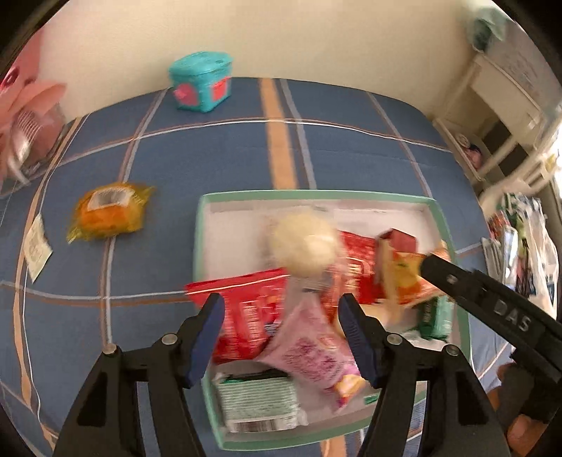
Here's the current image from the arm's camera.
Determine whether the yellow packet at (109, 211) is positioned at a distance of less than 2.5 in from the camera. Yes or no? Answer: no
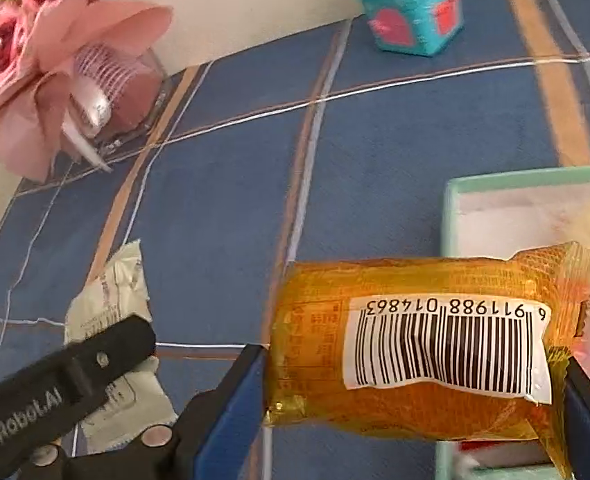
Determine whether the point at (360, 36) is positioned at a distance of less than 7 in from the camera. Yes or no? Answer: no
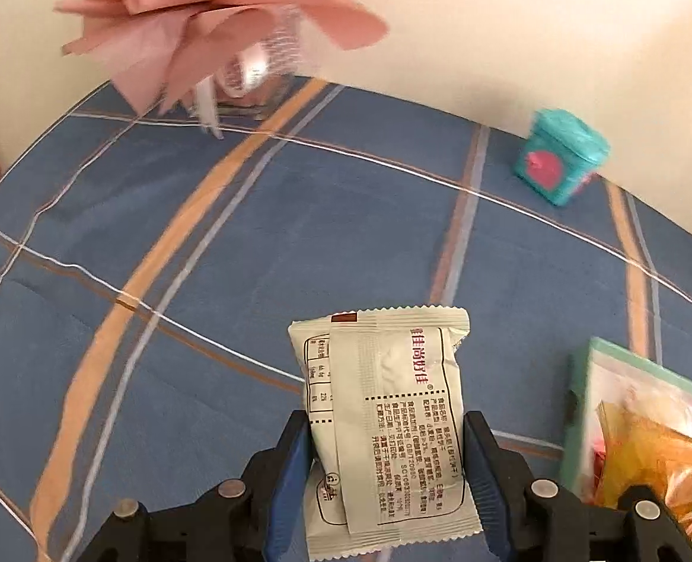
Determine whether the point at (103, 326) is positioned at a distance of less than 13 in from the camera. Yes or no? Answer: yes
